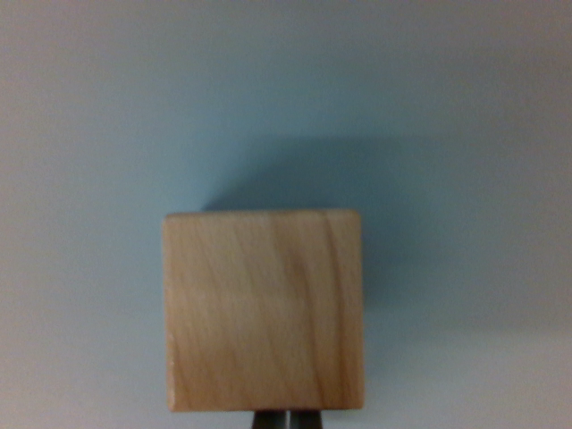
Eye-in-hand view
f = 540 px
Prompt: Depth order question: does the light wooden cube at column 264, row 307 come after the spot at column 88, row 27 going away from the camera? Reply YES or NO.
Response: NO

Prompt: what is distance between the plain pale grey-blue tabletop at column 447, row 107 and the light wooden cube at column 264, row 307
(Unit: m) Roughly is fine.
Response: ~0.09 metres

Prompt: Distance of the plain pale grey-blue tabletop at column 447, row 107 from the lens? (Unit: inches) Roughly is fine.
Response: ~6 inches

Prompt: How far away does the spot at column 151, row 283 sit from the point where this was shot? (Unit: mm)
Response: ~163 millimetres

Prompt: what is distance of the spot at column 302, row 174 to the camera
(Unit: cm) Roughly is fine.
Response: ~16 centimetres

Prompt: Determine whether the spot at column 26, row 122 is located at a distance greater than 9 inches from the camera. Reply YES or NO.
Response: NO

